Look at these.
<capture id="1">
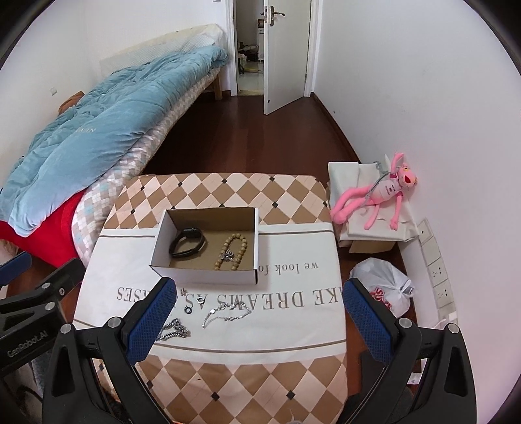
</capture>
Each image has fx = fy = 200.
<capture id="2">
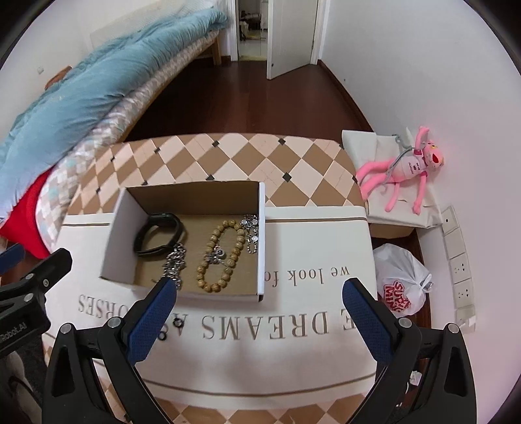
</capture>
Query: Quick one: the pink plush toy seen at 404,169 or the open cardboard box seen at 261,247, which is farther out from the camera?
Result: The pink plush toy is further.
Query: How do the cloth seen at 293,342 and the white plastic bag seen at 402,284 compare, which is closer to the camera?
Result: The closer one is the cloth.
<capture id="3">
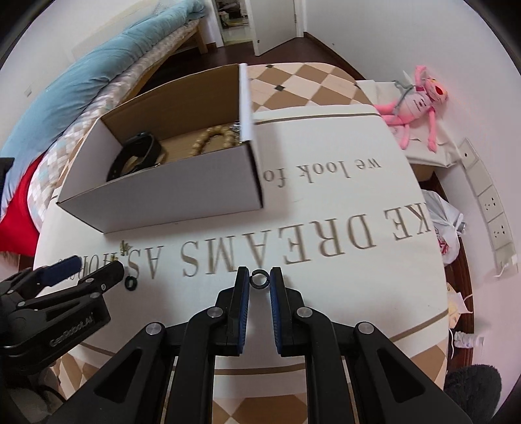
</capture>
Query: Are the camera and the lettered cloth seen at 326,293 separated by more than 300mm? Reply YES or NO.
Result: NO
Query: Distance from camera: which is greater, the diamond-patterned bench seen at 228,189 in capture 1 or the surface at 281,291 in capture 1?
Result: The diamond-patterned bench seen at 228,189 in capture 1 lies farther out.
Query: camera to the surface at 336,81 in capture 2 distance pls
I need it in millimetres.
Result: It's about 1325mm away.
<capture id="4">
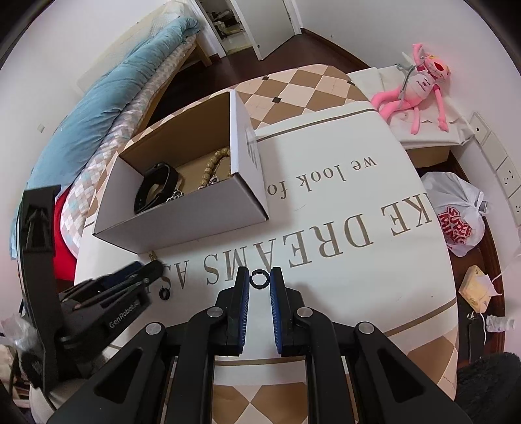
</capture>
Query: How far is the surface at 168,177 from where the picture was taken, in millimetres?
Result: That's 220mm.
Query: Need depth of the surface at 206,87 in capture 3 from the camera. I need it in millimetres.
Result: Its depth is about 161mm.
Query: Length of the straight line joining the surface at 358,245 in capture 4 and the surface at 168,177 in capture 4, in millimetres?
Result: roughly 215mm
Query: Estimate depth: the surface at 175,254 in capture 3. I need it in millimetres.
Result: About 152mm from the camera.
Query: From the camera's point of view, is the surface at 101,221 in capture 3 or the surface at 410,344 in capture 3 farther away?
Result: Farther: the surface at 101,221 in capture 3
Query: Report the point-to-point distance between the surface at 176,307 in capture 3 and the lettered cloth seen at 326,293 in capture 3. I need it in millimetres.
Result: Roughly 110mm.
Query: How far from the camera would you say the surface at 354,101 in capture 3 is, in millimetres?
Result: I'd estimate 205mm.
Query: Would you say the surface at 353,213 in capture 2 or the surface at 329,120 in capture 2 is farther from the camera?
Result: the surface at 329,120 in capture 2
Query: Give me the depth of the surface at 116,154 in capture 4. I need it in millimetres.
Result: Around 382mm.
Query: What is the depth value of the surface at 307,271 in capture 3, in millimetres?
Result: Roughly 134mm.
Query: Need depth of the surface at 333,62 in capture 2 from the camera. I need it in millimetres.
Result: Close to 1287mm.
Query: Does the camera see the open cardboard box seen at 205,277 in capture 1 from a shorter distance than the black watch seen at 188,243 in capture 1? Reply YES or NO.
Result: YES
